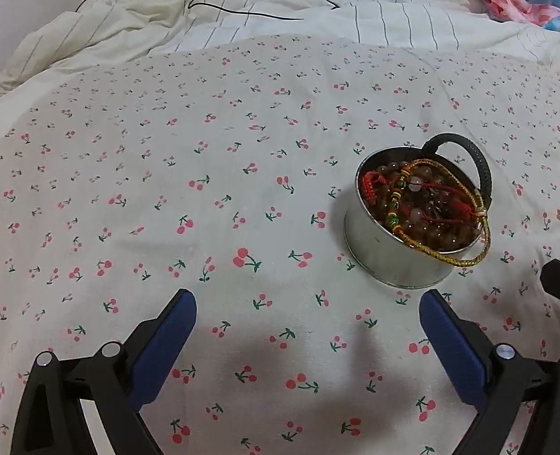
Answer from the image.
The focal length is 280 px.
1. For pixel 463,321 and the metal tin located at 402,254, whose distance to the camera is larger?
metal tin located at 402,254
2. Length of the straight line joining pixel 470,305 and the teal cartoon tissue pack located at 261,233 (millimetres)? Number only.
no teal cartoon tissue pack in this image
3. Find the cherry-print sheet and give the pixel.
173,191
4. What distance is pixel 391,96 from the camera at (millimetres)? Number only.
296
